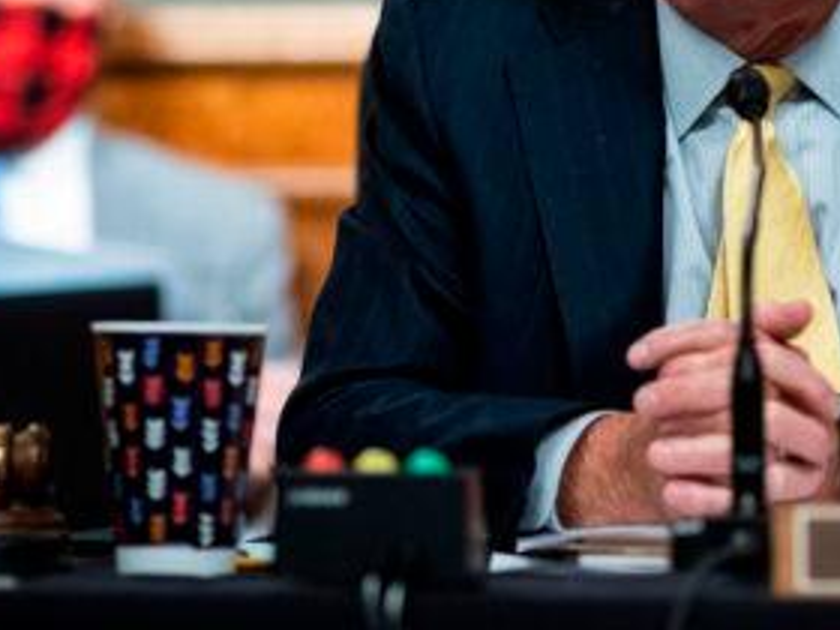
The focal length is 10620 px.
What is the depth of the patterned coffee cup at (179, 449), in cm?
559.7
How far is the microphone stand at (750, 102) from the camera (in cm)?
561.9
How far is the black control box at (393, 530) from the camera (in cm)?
544.5
